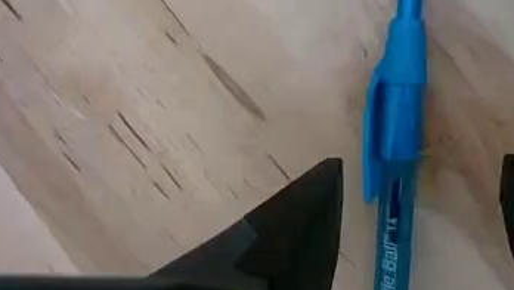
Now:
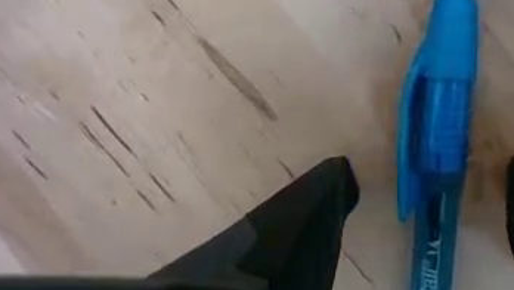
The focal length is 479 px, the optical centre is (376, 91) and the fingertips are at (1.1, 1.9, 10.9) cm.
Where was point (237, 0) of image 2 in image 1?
[234, 24]
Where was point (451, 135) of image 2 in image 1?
[406, 129]
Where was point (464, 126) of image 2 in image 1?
[416, 122]
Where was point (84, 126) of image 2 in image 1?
[111, 127]
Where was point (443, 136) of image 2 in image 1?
[400, 131]
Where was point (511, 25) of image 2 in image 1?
[458, 41]
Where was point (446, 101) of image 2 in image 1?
[401, 102]
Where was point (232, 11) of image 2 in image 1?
[230, 33]
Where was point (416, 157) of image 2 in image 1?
[378, 148]
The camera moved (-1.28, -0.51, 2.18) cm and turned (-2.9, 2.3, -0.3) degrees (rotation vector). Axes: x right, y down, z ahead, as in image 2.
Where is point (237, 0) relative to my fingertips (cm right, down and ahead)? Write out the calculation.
Match in image 1: (234, 24)
Lens distortion: small
With the camera's turn undone = (234, 24) rotated by (2.9, -2.3, 0.3) degrees = (212, -3)
Parallax in x = 212 - 237 = -25 px
Pixels from centre = 212 - 376 = -164 px
Depth = (focal length * move right - pixels from centre * move ahead) / parallax = (479 * (-1.28) - (-164) * 2.18) / (-25) = (-613.12 - (-357.52)) / (-25) = -255.6 / (-25) = 10.2 cm
Right of the camera = (x - centre x) * depth / focal length = (237 - 376) * 10.2 / 479 = -3.0 cm
Down from the camera = (y - centre y) * depth / focal length = (0 - 91) * 10.2 / 479 = -1.9 cm
Offset = (right, down, depth) - fingertips = (-3.0, -1.9, 10.2) - (1.1, 1.9, 10.9) = (-4.1, -3.8, -0.7) cm
Between the fingers? no
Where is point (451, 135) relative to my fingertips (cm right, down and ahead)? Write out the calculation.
Match in image 1: (406, 129)
Lens distortion: small
With the camera's turn undone = (406, 129) rotated by (2.9, -2.3, 0.3) degrees = (387, 105)
Parallax in x = 387 - 451 = -64 px
Pixels from centre = 387 - 376 = 11 px
Depth = (focal length * move right - pixels from centre * move ahead) / parallax = (479 * (-1.28) - 11 * 2.18) / (-64) = (-613.12 - 23.98) / (-64) = -637.1 / (-64) = 10.0 cm
Right of the camera = (x - centre x) * depth / focal length = (451 - 376) * 10.0 / 479 = 1.6 cm
Down from the camera = (y - centre y) * depth / focal length = (135 - 91) * 10.0 / 479 = 0.9 cm
Offset = (right, down, depth) - fingertips = (1.6, 0.9, 10.0) - (1.1, 1.9, 10.9) = (0.5, -1.0, -0.9) cm
Between the fingers? maybe
